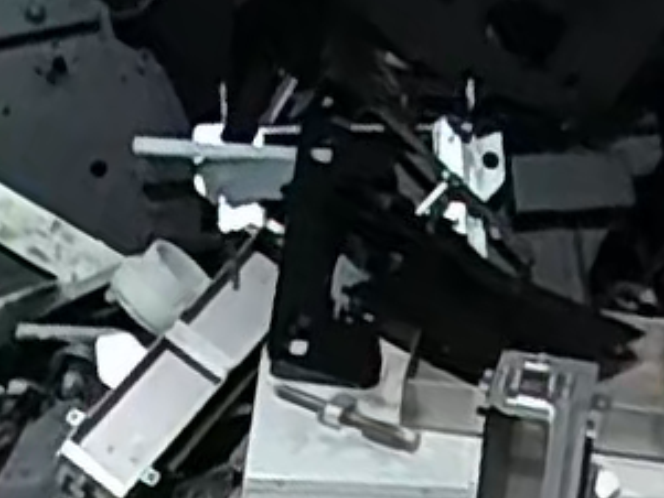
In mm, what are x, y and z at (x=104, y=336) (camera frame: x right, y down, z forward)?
(-240, 92, 1394)

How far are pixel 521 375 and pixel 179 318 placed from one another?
405mm

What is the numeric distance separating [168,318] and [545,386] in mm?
443

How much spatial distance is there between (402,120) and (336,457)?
46.3 centimetres

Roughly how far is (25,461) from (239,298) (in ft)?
0.87

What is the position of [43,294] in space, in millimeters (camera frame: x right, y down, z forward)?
(-315, 49, 1437)

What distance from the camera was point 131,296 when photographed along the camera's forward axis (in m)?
1.32

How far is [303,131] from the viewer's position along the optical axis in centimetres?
144.6

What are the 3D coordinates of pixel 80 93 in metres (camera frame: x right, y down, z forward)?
(-0.270, -0.167, 1.427)

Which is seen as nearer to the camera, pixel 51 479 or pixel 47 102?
pixel 51 479

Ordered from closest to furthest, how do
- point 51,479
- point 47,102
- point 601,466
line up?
point 601,466 < point 51,479 < point 47,102

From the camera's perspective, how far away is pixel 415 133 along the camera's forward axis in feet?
4.85

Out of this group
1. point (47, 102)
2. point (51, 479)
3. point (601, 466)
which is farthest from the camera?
point (47, 102)

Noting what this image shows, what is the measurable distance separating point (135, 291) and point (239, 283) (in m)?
0.10

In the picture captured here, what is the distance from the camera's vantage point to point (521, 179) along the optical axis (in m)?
1.48

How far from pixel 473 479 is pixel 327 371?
7.97 inches

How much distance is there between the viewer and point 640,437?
1.17 meters

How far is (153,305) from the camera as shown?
4.322 ft

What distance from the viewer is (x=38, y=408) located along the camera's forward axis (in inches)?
53.75

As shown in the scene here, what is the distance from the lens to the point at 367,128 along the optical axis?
4.828 feet

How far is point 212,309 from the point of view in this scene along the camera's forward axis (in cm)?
131.7

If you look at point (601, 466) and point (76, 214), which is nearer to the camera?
point (601, 466)
